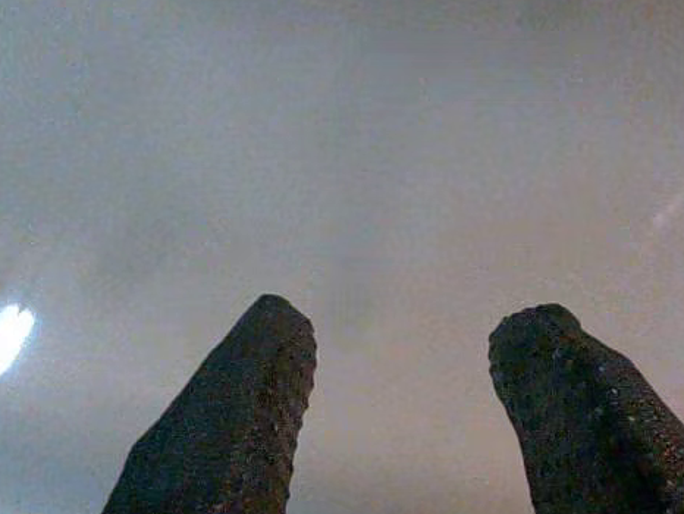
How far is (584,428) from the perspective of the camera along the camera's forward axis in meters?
0.070

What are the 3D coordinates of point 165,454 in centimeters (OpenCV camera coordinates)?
(-2.0, 2.2, 6.6)

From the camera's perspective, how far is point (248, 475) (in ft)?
0.212

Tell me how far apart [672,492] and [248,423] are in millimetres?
46

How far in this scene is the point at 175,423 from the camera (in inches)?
2.75

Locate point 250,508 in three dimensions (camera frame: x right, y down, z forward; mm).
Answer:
(-10, 28, 65)

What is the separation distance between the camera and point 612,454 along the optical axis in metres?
0.064

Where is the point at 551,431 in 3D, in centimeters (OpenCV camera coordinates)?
(2.9, 2.4, 7.9)

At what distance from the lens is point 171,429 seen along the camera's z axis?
2.72 inches

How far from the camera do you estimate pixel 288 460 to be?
8.1cm

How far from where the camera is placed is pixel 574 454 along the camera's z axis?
7.2 cm

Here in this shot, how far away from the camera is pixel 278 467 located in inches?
2.95

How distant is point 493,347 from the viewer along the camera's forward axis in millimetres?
108
